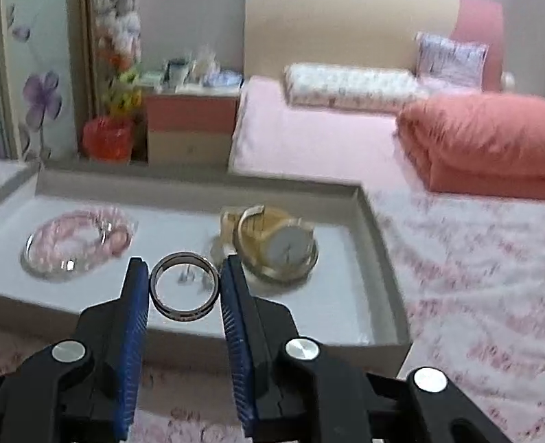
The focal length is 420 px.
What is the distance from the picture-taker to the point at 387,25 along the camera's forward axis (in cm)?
200.2

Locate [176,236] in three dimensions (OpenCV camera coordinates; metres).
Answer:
(-0.081, 0.013, 0.355)

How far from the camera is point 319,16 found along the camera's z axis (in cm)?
198.7

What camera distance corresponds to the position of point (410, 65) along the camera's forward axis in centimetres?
208.8

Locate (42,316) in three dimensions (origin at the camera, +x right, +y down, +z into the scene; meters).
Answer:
(-0.130, 0.059, 0.217)

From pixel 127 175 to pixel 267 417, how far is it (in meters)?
0.362

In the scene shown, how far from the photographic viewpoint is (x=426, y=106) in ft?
4.305

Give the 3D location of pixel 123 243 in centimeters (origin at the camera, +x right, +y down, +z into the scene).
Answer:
(-11.7, 1.9, 32.1)

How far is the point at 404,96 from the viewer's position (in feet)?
5.779

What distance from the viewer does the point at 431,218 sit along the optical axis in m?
0.419

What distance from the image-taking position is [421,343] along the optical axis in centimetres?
26.8

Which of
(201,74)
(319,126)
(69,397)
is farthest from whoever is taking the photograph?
(201,74)

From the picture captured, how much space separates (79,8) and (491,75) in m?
2.314

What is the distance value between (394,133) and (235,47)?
3.400 feet

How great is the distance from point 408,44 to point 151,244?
211.2 centimetres

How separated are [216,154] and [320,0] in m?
0.959

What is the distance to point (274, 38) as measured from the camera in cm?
203.6

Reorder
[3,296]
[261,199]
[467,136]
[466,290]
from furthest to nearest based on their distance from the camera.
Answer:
[467,136], [261,199], [466,290], [3,296]

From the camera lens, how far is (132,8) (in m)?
1.856

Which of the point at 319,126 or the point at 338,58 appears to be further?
the point at 338,58

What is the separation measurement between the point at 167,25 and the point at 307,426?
91.40 inches

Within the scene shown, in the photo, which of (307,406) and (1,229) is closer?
(307,406)

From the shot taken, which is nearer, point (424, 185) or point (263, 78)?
point (424, 185)
